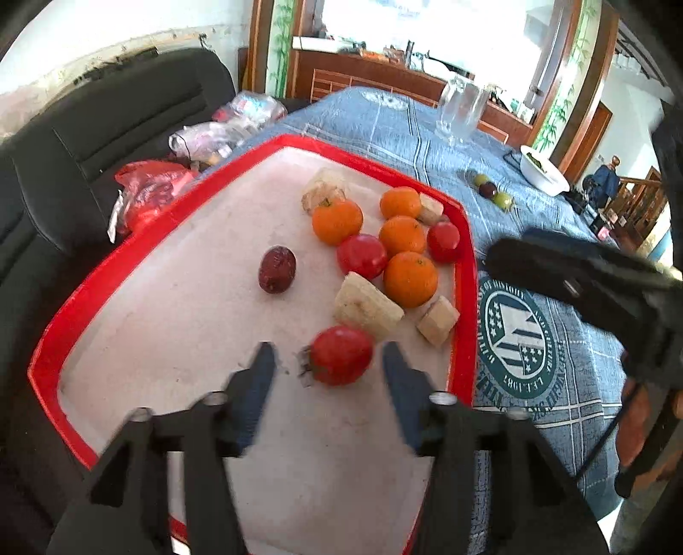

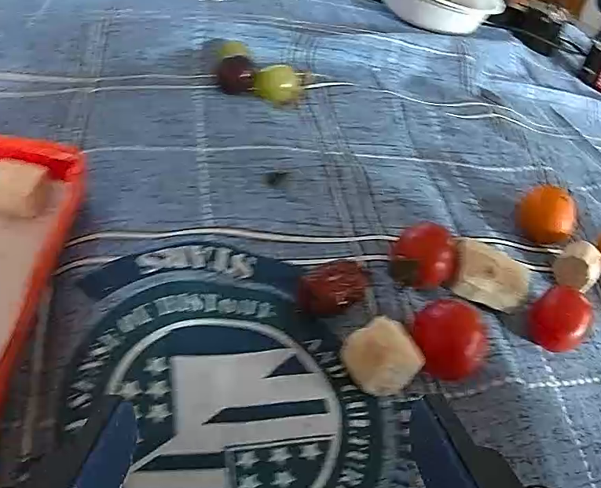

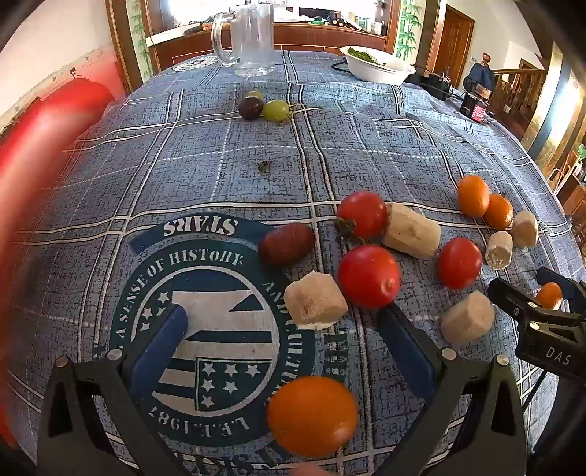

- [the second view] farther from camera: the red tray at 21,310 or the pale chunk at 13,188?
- The pale chunk
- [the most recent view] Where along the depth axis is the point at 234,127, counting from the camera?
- 8 inches
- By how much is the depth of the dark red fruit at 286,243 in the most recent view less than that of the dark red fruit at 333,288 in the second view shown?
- 3 inches
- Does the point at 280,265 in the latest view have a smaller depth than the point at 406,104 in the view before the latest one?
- Yep
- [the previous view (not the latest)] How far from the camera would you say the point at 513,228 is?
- 10 inches
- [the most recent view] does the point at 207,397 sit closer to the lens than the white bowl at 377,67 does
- Yep
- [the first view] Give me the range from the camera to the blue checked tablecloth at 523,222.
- 12 inches
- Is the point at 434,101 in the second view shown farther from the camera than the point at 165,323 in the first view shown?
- Yep
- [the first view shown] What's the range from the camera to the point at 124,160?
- 22 inches
